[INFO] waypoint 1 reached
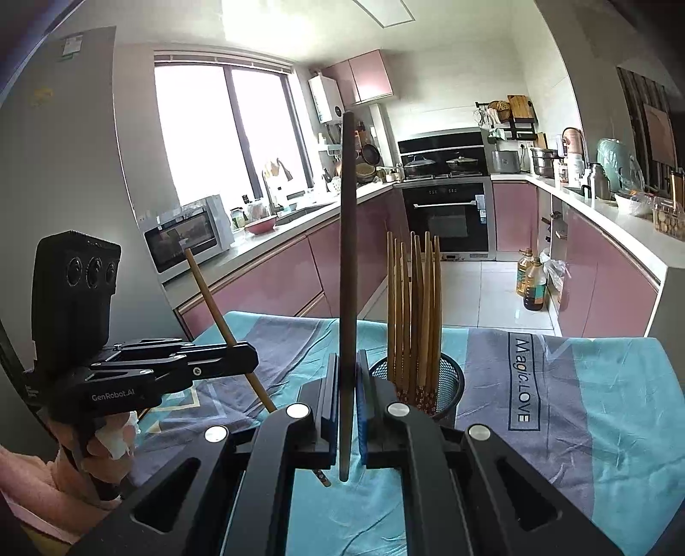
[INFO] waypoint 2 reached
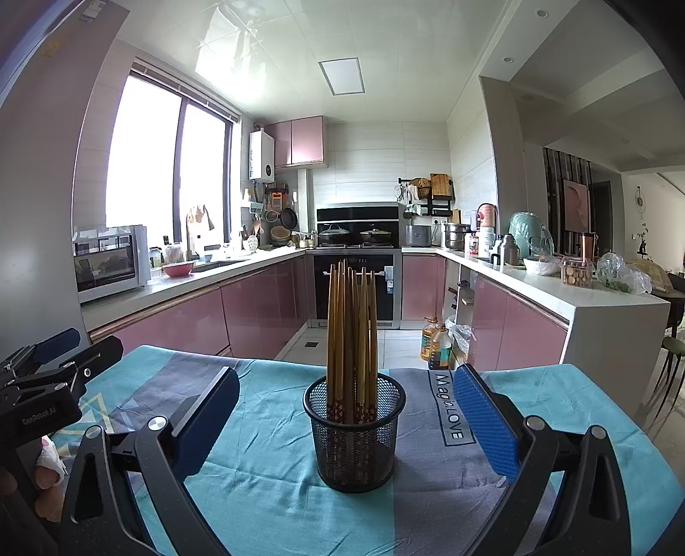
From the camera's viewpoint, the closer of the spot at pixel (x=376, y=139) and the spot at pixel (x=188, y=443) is the spot at pixel (x=188, y=443).
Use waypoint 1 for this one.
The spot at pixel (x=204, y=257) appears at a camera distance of 91 cm.
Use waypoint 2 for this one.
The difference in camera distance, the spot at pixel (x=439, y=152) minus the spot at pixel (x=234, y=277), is 122 cm.
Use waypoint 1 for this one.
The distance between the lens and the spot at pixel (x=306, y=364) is 40 cm.
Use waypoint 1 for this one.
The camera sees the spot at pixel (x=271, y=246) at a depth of 101 cm.
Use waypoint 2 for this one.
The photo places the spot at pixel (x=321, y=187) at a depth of 278 cm.
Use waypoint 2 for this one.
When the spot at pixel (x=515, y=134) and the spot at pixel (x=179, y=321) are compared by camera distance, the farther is the spot at pixel (x=515, y=134).
